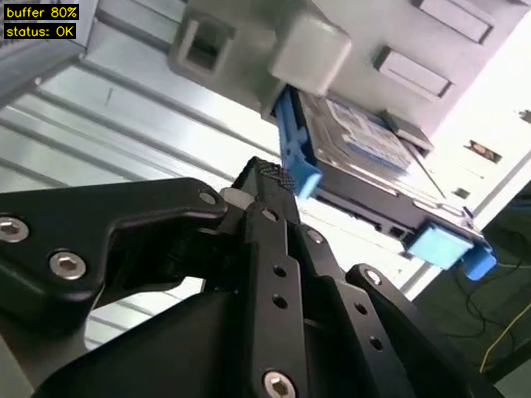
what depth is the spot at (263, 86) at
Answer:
324 millimetres
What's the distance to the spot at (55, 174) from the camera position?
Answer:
371 millimetres
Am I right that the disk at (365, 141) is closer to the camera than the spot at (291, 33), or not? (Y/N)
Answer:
N
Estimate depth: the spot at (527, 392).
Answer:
1665 millimetres
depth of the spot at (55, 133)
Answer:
350 millimetres
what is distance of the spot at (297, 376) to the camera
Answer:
67 millimetres
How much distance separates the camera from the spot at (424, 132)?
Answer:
347 millimetres
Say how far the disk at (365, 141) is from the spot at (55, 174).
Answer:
280 millimetres
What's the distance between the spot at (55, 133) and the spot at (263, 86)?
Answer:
185 millimetres
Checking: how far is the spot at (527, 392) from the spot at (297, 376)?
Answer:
2034 millimetres
